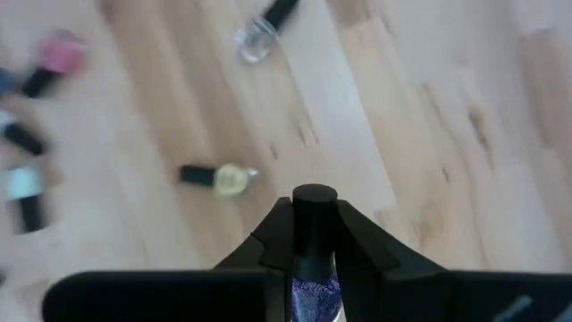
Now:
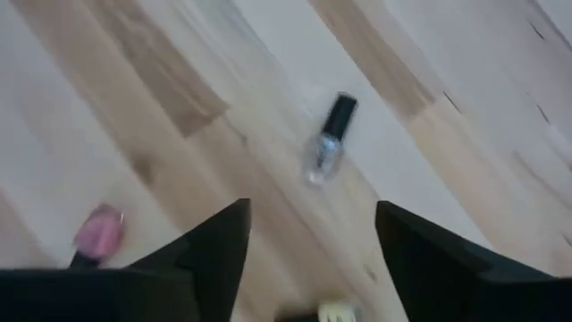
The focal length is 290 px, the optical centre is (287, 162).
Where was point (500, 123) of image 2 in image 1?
[422, 54]
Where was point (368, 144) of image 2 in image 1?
[302, 40]
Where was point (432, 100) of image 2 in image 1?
[368, 16]
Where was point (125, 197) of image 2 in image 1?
[86, 30]
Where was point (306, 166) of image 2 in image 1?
[242, 43]
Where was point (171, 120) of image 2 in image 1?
out of view
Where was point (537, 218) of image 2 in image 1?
[425, 144]
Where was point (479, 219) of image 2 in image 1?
[377, 131]
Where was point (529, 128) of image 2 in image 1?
[445, 65]
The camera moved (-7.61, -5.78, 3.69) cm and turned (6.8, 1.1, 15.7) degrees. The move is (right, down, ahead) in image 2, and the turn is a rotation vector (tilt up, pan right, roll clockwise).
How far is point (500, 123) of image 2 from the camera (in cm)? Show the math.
In image 1: (422, 54)
Lens distortion: small
Corrected for the turn = (422, 54) rotated by (-6.8, -1.1, -15.7) degrees = (382, 62)
Parallax in x = 382 − 500 = -118 px
Pixels from centre = 382 − 287 = 95 px
Depth = (focal length × move right − pixels from centre × move ahead) ÷ parallax = (290 × (-7.61) − 95 × 3.69) ÷ (-118) = (-2206.9 − 350.55) ÷ (-118) = -2557.45 ÷ (-118) = 21.7 cm
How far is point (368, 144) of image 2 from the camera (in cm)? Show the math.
In image 1: (302, 40)
Lens distortion: small
Corrected for the turn = (302, 40) rotated by (-6.8, -1.1, -15.7) degrees = (268, 80)
Parallax in x = 268 − 368 = -100 px
Pixels from centre = 268 − 287 = -19 px
Depth = (focal length × move right − pixels from centre × move ahead) ÷ parallax = (290 × (-7.61) − (-19) × 3.69) ÷ (-100) = (-2206.9 − (-70.11)) ÷ (-100) = -2136.79 ÷ (-100) = 21.4 cm
